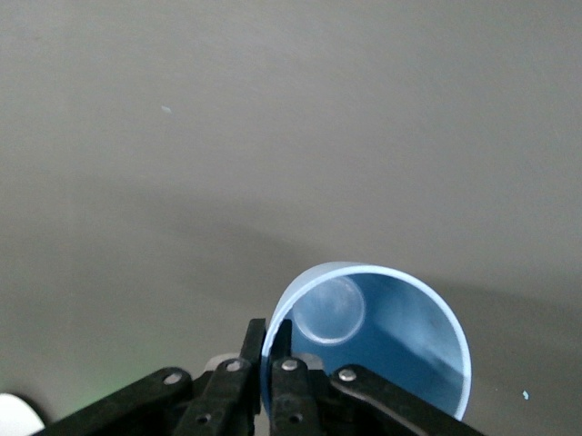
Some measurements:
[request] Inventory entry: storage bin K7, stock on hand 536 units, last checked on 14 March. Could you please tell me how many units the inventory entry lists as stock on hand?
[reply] The entry lists 536 units on hand.
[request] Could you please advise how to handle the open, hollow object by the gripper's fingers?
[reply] Grip its rim gently.
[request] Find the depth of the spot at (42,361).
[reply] Roughly 20.0 in from the viewpoint.
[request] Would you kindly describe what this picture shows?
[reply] A light blue cup is seen at the black fingers of a gripper, against a plain grey surface with part of a white rounded object in the bottom left corner.
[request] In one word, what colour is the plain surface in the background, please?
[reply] Grey
